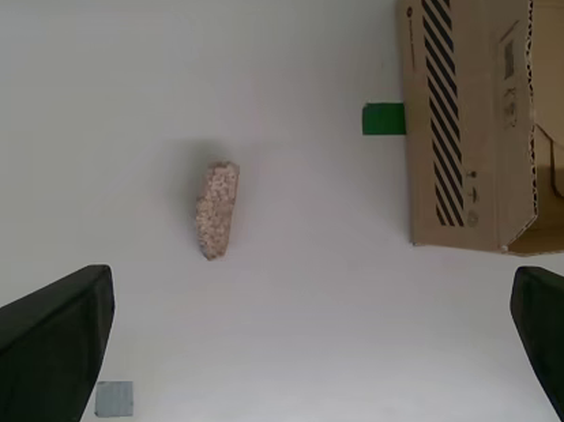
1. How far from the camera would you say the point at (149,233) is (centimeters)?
36.4 cm.
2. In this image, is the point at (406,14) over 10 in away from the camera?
Yes.
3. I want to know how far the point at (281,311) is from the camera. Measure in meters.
0.393 m.
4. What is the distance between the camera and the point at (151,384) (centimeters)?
36.6 cm.
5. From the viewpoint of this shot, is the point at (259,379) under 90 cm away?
Yes.
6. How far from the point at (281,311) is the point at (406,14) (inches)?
9.4 in.
